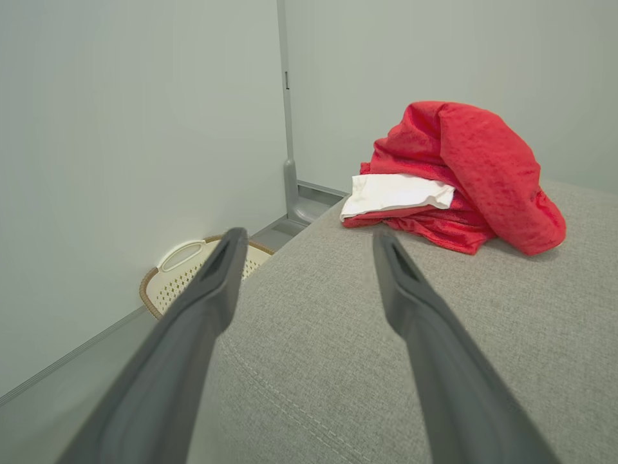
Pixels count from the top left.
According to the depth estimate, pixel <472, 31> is 0.670m from the camera.
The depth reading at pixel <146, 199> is 0.574m.
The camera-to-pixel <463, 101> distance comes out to 0.745m.
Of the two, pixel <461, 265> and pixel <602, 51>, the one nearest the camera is pixel <461, 265>.
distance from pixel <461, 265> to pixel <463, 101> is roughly 0.602m
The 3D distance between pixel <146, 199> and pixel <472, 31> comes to 0.765m.
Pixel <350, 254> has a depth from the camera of 0.333m.
